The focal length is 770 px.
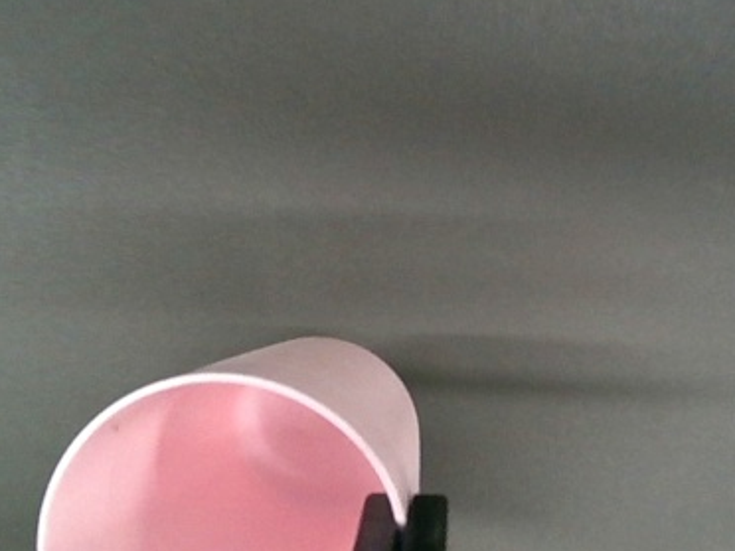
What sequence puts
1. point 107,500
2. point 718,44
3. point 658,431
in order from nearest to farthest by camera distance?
point 107,500
point 718,44
point 658,431

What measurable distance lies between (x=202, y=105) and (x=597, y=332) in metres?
0.151

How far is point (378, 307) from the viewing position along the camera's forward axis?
0.259 meters

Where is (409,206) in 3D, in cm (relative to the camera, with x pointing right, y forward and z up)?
(1.4, 25.3, 2.3)

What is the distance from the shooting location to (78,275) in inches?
10.64

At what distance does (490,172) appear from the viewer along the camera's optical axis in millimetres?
248

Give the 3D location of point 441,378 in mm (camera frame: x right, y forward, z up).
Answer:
(25, 260, -35)

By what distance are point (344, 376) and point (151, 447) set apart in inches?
1.93

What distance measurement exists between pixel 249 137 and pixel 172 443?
106mm

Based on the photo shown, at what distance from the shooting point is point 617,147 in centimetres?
24.1

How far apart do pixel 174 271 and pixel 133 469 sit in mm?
98

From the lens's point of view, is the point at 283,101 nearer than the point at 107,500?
No

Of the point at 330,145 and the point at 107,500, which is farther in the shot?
the point at 330,145

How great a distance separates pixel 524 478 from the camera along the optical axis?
262 millimetres

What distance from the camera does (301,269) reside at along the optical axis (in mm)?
260

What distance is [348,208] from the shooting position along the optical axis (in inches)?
10.05

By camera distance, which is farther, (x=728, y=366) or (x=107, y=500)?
(x=728, y=366)

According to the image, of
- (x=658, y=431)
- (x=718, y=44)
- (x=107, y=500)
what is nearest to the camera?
(x=107, y=500)

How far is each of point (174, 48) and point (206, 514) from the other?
0.483 ft

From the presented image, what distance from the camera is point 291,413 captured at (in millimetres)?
234

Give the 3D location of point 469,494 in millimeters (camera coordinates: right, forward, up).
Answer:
(36, 265, -77)

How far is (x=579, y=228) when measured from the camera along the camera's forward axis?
0.247m

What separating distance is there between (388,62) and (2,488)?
0.204 metres
